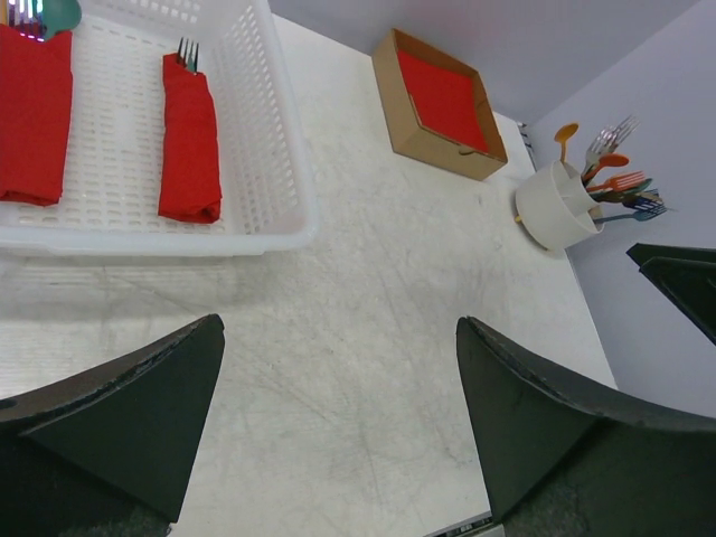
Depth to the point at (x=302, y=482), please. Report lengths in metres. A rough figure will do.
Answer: About 0.39 metres.
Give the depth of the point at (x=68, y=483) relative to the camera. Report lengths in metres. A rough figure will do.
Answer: Looks like 0.07 metres.
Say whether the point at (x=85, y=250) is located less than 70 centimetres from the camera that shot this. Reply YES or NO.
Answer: YES
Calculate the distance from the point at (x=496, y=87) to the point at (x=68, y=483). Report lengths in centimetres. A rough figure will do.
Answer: That's roughly 99 centimetres.
